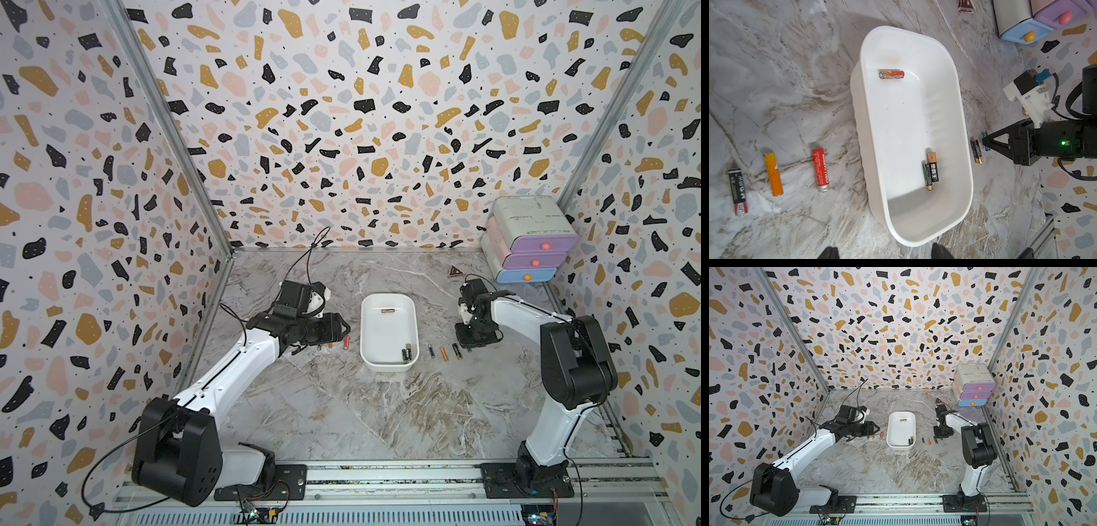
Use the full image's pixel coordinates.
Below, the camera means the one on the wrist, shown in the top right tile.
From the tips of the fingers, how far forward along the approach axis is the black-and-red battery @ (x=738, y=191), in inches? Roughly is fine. 3 inches forward.
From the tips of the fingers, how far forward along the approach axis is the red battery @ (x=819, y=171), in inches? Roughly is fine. 5 inches forward.
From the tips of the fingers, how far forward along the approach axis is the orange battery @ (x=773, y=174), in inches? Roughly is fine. 4 inches forward.
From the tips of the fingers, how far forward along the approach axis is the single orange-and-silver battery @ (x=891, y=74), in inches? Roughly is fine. 9 inches forward.
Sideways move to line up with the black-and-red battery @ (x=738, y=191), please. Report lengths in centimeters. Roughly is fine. Maybe 14 centimeters left.
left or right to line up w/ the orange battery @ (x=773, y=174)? The answer is left.
